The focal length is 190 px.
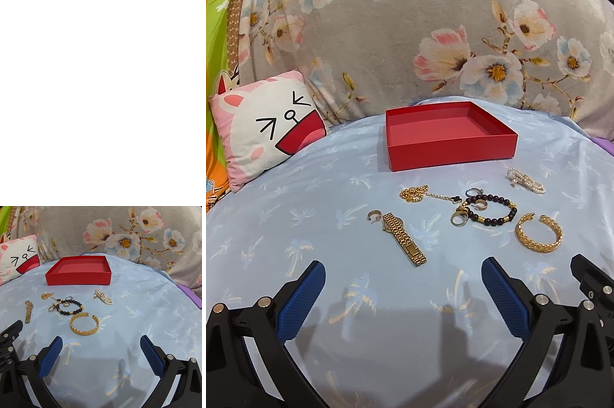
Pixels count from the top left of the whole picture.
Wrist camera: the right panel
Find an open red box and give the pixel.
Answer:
(449, 135)

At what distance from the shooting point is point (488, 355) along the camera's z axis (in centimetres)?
9.9

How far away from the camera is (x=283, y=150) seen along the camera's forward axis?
434mm

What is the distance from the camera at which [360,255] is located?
0.616ft

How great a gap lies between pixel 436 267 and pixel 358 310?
80 mm

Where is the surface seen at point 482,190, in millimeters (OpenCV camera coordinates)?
(98, -18, 249)

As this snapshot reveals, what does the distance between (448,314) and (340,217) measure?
17.8 centimetres

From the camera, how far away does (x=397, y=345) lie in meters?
0.115

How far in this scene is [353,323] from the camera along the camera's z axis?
0.428ft

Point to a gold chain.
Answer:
(418, 193)

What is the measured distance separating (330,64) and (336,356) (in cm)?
71.2

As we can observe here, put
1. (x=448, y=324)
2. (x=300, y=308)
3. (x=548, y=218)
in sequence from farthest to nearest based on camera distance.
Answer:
(x=548, y=218), (x=448, y=324), (x=300, y=308)

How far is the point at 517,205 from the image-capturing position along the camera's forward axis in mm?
228

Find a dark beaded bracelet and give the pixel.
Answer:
[491,211]

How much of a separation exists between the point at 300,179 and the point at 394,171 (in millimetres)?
200

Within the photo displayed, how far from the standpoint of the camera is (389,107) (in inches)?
23.33

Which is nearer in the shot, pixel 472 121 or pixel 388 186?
pixel 388 186

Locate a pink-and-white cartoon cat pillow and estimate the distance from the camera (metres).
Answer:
(270, 125), 0.390 metres

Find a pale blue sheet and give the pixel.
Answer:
[245,239]

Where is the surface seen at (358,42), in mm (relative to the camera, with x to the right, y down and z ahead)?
(-150, -491, 416)

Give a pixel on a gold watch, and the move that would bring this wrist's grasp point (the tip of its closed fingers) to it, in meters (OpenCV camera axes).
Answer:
(404, 239), offset (-0.001, 0.002, 0.067)

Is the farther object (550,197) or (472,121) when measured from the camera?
(472,121)

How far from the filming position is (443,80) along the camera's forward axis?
19.99 inches
